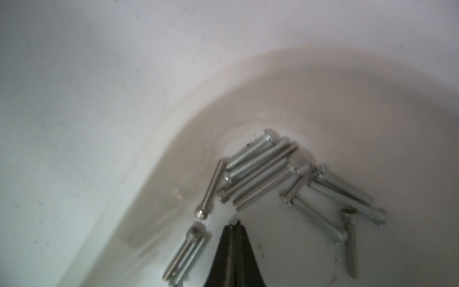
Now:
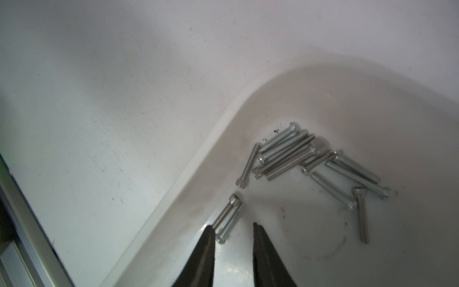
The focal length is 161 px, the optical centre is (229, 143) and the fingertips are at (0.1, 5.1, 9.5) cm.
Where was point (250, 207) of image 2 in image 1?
[214, 239]
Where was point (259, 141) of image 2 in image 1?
[225, 155]
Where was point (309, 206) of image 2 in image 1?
[290, 238]
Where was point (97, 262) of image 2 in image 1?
out of view
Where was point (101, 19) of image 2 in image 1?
out of view
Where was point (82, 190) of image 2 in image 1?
out of view
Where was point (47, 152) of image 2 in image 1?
out of view
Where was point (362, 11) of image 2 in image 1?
out of view
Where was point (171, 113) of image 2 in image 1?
[102, 121]
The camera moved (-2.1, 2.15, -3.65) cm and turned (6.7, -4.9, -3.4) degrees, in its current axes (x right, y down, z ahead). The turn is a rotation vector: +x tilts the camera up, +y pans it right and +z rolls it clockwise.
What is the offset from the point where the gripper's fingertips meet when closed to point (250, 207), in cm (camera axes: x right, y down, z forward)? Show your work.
In image 1: (214, 239)
Lens distortion: small
Without the rotation = (214, 239) rotated by (-6.7, 4.9, 3.4) degrees = (220, 265)
Parallax in y = 265 − 207 = 58 px
Pixels from centre = 265 − 143 = 122 px
Depth = (focal length × move down − pixels from centre × move ahead) ÷ parallax = (161 × 2.15 − 122 × (-3.65)) ÷ 58 = (346.15 − (-445.3)) ÷ 58 = 791.45 ÷ 58 = 13.6 cm
Right of the camera ≈ 1.8 cm
Down from the camera ≈ 5.1 cm
Offset = (right, down, depth) − fingertips = (1.8, 5.1, 13.6) − (0.1, 5.1, 9.5) = (1.7, 0.0, 4.1) cm
Between the fingers? no
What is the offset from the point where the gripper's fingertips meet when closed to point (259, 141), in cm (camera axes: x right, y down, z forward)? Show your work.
In image 1: (225, 155)
Lens distortion: small
Without the rotation = (225, 155) rotated by (-6.7, 4.9, 3.4) degrees = (238, 174)
Parallax in y = 174 − 141 = 33 px
Pixels from centre = 174 − 143 = 31 px
Depth = (focal length × move down − pixels from centre × move ahead) ÷ parallax = (161 × 2.15 − 31 × (-3.65)) ÷ 33 = (346.15 − (-113.15)) ÷ 33 = 459.3 ÷ 33 = 13.9 cm
Right of the camera = (x − centre x) × depth ÷ focal length = (259 − 229) × 13.9 ÷ 161 = 2.6 cm
Down from the camera = (y − centre y) × depth ÷ focal length = (141 − 143) × 13.9 ÷ 161 = -0.2 cm
Offset = (right, down, depth) − fingertips = (2.6, -0.2, 13.9) − (0.1, 5.1, 9.5) = (2.5, -5.3, 4.4) cm
Between the fingers? no
